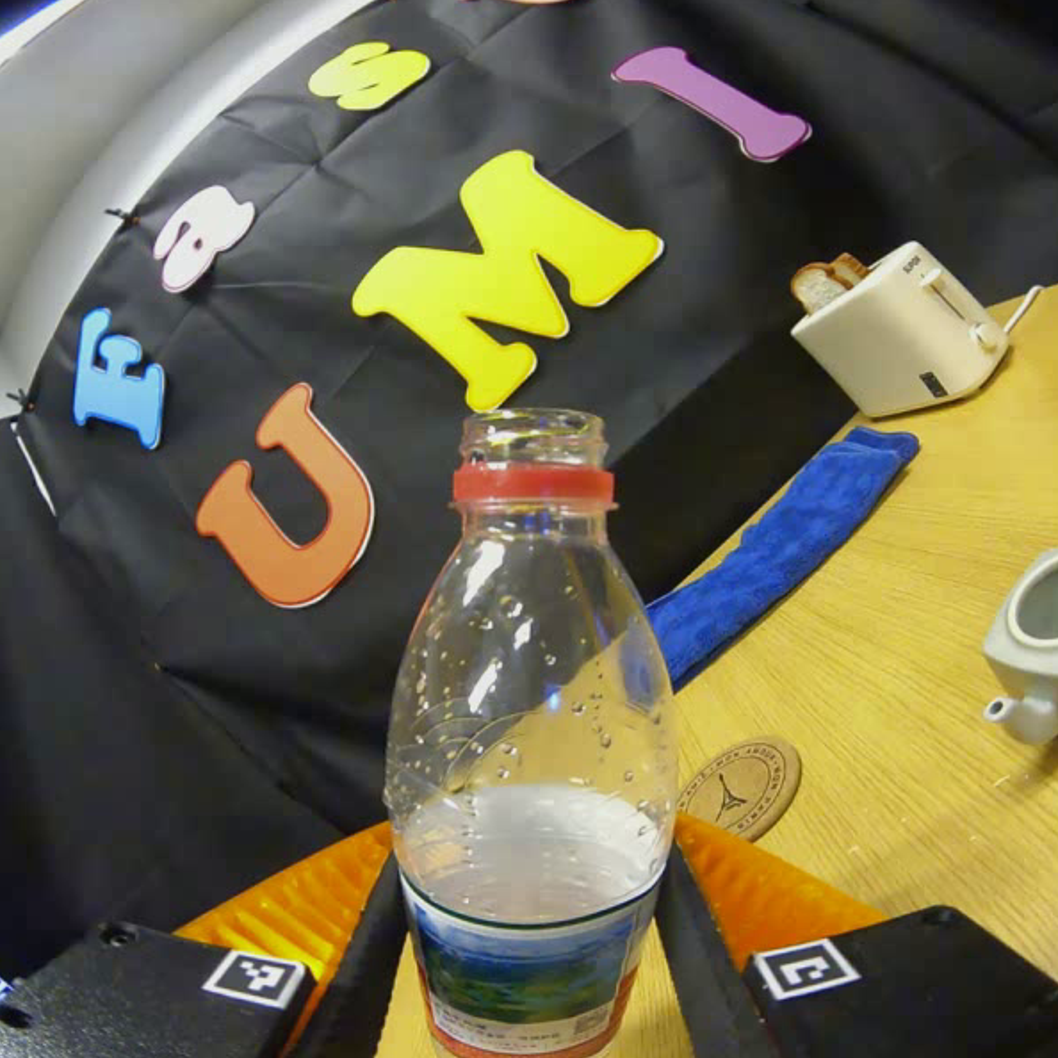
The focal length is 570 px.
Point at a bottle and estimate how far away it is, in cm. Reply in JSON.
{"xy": [528, 789], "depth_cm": 9.3}
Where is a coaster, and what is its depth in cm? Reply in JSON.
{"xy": [741, 793], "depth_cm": 26.8}
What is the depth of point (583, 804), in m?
0.094
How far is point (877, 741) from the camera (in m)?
0.233
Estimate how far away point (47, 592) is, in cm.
70.5
